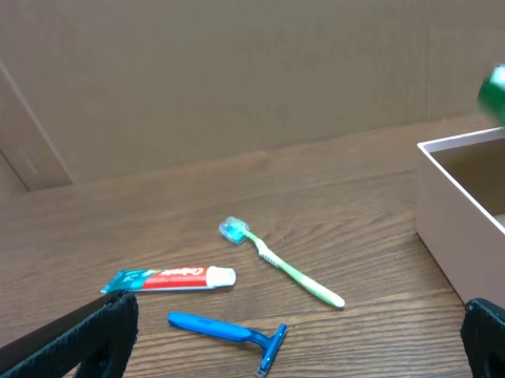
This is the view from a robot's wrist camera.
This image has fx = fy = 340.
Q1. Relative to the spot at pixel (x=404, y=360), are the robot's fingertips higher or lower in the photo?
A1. higher

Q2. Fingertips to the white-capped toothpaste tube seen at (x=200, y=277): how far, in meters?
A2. roughly 0.265 m

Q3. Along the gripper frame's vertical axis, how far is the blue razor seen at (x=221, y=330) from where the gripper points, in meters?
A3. 0.156 m down

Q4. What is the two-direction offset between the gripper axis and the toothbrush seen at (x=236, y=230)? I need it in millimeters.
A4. 74 mm left, 149 mm down

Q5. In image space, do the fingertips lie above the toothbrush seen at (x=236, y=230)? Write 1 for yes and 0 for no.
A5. 0

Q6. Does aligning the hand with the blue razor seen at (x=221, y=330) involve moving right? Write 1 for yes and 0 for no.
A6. 0

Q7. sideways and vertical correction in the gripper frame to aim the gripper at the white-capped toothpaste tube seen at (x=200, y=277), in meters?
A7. 0.097 m left, 0.154 m down

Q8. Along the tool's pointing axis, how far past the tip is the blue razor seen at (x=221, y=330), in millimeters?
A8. roughly 130 mm

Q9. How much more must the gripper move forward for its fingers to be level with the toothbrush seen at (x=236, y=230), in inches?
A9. roughly 10.7 in

